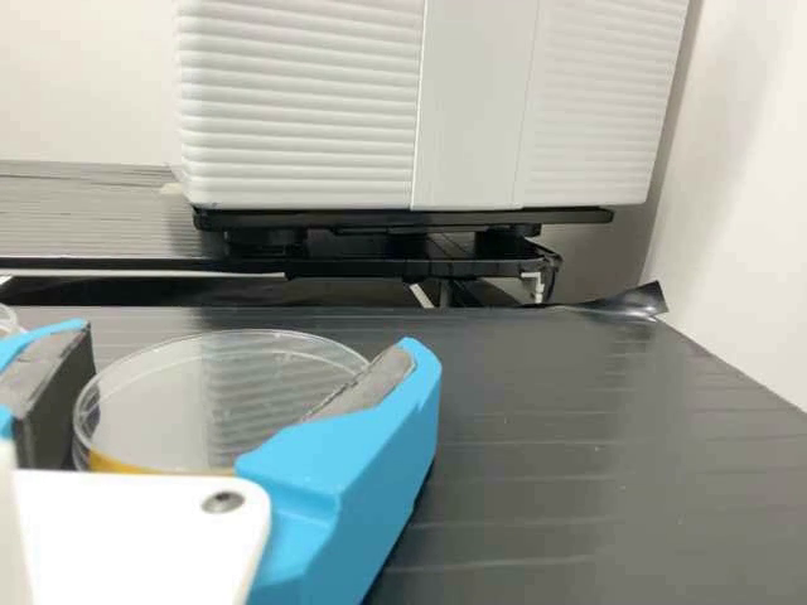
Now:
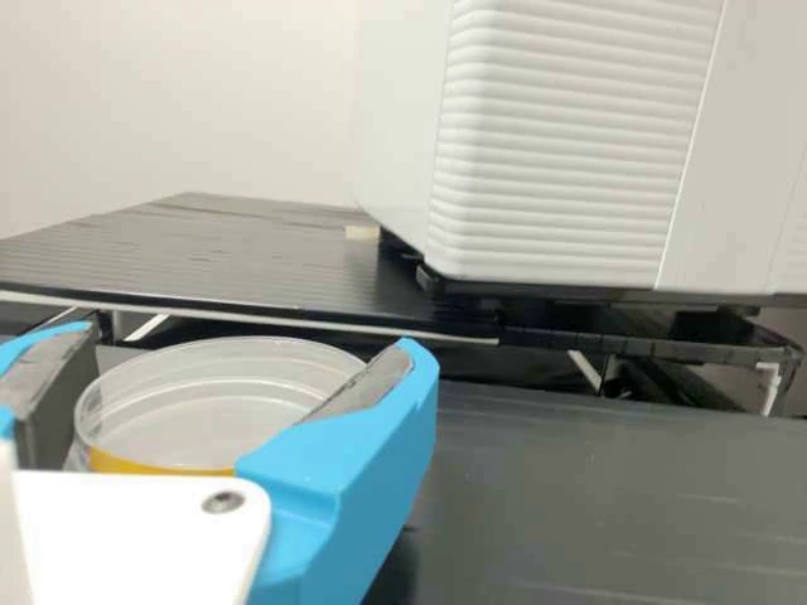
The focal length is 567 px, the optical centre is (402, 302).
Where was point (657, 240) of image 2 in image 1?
[405, 161]
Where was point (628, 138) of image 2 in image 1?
[360, 60]
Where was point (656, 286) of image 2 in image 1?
[412, 206]
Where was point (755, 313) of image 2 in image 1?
[536, 233]
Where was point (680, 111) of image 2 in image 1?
[406, 33]
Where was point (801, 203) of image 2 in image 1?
[533, 121]
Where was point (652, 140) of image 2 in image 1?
[384, 62]
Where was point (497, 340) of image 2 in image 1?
[284, 274]
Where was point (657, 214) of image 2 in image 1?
[400, 136]
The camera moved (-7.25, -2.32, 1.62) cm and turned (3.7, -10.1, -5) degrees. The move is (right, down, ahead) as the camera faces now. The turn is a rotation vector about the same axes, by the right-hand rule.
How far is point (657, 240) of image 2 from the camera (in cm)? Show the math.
Same point in image 1: (405, 161)
Lens distortion: small
With the camera's turn undone = (405, 161) rotated by (-3.7, 10.1, 5) degrees = (516, 202)
Shift in x = 516 − 657 = -141 px
Pixels from centre = 516 − 402 = 114 px
Depth = (focal length × move right − pixels from centre × move ahead) ÷ shift = (567 × (-7.25) − 114 × 1.62) ÷ (-141) = (-4110.75 − 184.68) ÷ (-141) = -4295.43 ÷ (-141) = 30.5 cm
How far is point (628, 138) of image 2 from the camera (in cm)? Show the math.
Same point in image 1: (360, 60)
Lens distortion: small
With the camera's turn undone = (360, 60) rotated by (-3.7, 10.1, 5) degrees = (479, 103)
Shift in x = 479 − 628 = -149 px
Pixels from centre = 479 − 402 = 77 px
Depth = (focal length × move right − pixels from centre × move ahead) ÷ shift = (567 × (-7.25) − 77 × 1.62) ÷ (-149) = (-4110.75 − 124.74) ÷ (-149) = -4235.49 ÷ (-149) = 28.4 cm
